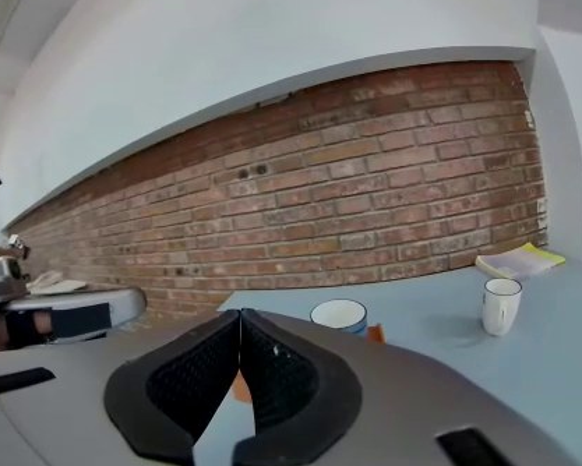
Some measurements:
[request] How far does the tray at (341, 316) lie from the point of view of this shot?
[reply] Estimated at 29.3 cm.
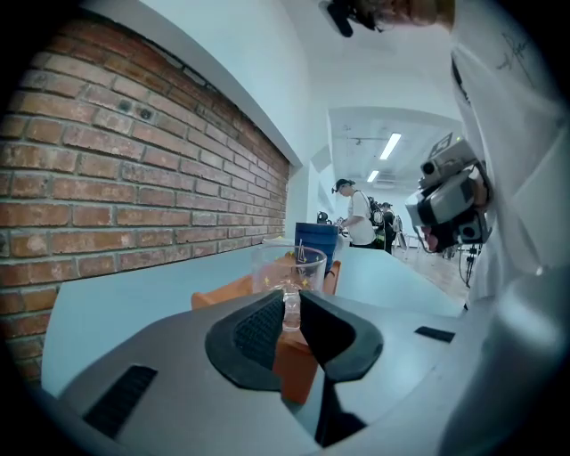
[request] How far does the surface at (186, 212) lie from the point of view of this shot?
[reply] Estimated at 38.7 cm.
